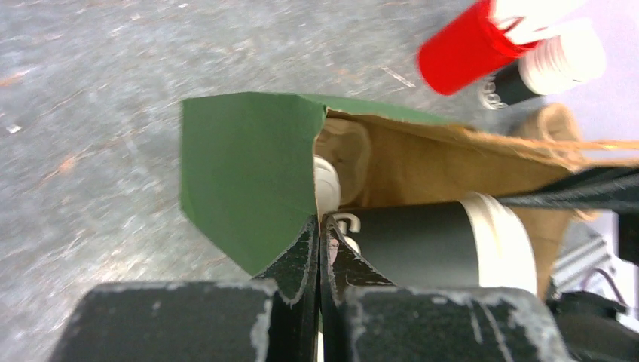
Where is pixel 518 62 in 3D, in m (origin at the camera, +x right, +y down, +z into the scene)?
(0.318, -0.197, 0.532)

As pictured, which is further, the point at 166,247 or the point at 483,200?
the point at 166,247

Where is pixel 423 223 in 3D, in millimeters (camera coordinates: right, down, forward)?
(54, 23, 177)

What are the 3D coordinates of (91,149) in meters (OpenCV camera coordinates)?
(-0.251, -0.035, 0.348)

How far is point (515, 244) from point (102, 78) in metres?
0.427

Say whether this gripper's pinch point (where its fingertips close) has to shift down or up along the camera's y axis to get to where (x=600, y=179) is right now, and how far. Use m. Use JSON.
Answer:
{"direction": "up", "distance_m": 0.020}

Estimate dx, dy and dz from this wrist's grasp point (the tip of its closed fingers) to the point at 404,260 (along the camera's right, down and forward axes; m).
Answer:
(0.043, 0.022, 0.017)

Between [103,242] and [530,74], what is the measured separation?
2.059ft

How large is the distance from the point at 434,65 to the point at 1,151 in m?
0.565

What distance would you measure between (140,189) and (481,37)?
0.478 meters

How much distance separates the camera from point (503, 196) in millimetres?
194

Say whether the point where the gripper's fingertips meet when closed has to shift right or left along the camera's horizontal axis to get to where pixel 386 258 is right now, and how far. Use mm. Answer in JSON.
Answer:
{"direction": "right", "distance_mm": 34}

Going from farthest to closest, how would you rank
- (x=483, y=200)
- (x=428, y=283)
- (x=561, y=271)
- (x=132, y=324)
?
(x=561, y=271), (x=483, y=200), (x=428, y=283), (x=132, y=324)

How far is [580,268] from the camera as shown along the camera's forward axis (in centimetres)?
64.4

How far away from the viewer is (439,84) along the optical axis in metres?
0.549

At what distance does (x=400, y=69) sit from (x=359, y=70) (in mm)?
80

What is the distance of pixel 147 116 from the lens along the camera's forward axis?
37.6 cm

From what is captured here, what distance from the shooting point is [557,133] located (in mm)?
612

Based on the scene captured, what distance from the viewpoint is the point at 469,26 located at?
1.503 ft

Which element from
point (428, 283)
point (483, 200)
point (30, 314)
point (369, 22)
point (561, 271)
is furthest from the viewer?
point (561, 271)

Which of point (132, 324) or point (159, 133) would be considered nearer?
point (132, 324)

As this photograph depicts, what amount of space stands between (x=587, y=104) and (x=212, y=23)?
72.3cm

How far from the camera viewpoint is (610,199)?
0.530ft

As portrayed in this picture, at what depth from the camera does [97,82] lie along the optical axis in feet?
1.184

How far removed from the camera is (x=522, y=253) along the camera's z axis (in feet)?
0.547

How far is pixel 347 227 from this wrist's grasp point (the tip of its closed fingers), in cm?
3.5

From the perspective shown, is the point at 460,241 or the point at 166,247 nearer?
the point at 460,241
